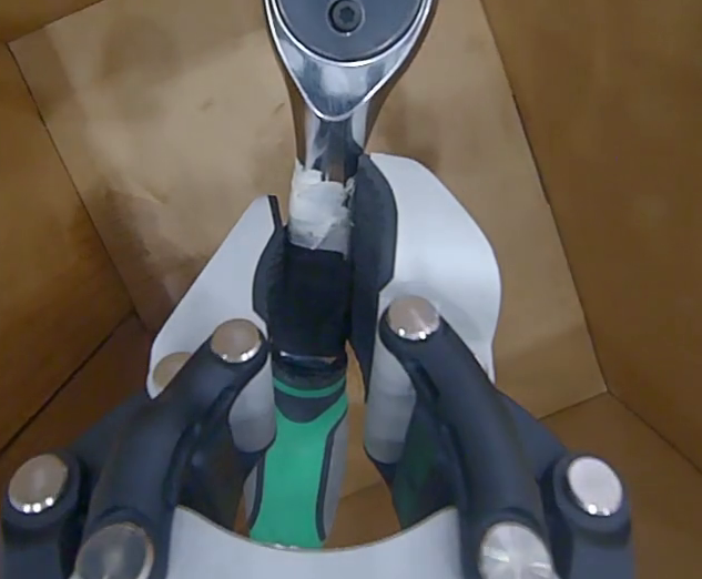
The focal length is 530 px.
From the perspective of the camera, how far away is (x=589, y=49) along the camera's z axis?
0.556ft

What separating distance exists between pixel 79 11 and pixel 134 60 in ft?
0.11

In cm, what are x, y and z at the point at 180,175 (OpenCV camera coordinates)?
(-8.3, -5.0, 25.3)

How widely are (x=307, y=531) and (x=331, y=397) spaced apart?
0.109 feet

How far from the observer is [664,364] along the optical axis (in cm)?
23.0

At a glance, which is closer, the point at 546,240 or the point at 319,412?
the point at 319,412

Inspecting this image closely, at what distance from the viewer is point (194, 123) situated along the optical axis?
0.25 metres

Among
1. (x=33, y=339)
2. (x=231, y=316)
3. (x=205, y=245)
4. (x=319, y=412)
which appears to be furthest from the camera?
(x=205, y=245)

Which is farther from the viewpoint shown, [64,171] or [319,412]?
[64,171]

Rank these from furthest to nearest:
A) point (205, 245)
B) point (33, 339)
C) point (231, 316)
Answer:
1. point (205, 245)
2. point (33, 339)
3. point (231, 316)

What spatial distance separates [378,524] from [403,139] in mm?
190

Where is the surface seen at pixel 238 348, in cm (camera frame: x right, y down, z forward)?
(-1.8, 1.0, 8.6)

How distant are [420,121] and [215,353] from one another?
0.646ft

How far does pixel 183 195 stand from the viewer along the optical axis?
0.26m

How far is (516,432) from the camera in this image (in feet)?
0.25

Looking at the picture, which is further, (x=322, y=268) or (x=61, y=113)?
(x=61, y=113)

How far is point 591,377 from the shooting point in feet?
1.01

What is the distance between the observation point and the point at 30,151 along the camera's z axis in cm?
22.3

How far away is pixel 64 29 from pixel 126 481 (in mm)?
235

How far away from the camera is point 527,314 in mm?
293

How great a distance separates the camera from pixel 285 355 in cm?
12.4

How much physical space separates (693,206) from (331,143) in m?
0.12

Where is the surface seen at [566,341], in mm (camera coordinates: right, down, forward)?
(114, 31, 299)
